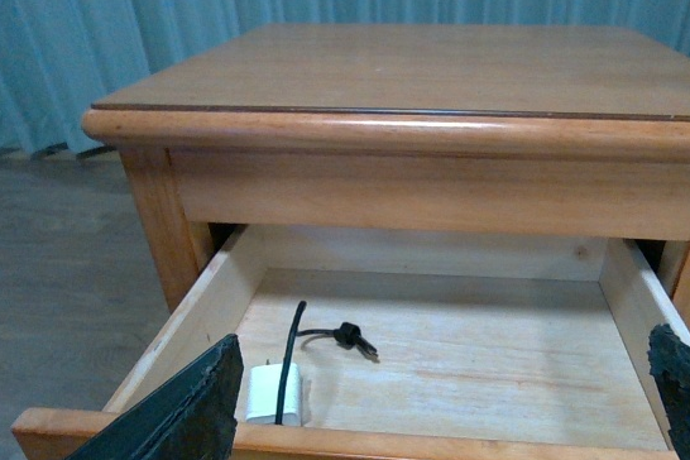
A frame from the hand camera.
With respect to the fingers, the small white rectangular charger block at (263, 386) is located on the left.
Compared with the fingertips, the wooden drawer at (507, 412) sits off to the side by 7 centimetres right.
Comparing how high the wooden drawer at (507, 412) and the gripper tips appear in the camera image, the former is lower.
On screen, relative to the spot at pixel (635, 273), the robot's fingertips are lower.
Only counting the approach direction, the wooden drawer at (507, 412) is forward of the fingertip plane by 18 centimetres.
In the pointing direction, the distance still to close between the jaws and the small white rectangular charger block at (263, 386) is 18 centimetres.
